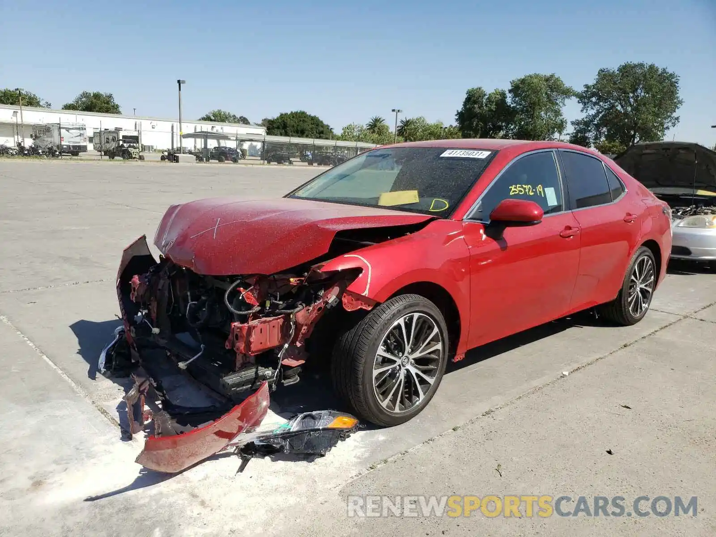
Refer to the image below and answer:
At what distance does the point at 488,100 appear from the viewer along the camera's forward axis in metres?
78.6

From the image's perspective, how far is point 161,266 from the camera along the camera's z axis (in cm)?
387

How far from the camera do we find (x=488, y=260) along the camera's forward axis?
357 cm

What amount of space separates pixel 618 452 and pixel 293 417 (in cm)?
179

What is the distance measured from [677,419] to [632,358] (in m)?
1.05

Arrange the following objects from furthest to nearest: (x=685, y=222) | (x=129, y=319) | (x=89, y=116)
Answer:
(x=89, y=116) > (x=685, y=222) > (x=129, y=319)

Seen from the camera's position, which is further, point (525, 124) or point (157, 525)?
point (525, 124)

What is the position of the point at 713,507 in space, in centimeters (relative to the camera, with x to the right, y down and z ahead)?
(165, 111, 265)

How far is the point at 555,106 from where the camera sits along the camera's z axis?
75.3m

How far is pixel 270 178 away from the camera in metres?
26.8

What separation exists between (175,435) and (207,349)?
782 millimetres

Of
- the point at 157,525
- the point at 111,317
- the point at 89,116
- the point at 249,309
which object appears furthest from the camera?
the point at 89,116

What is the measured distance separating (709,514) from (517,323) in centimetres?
163

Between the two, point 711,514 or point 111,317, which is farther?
point 111,317

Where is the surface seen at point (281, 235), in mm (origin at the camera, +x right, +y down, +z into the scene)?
(-406, -174, 3014)

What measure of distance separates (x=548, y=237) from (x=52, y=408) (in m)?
3.37

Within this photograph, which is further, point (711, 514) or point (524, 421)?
point (524, 421)

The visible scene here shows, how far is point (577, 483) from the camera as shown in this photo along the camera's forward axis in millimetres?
2812

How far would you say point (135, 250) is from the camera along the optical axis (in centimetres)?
412

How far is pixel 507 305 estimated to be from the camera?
379 cm

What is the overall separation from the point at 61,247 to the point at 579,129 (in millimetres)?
64348

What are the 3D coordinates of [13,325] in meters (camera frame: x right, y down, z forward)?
(-2.87, 0.48, 4.75)

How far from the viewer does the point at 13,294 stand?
561cm
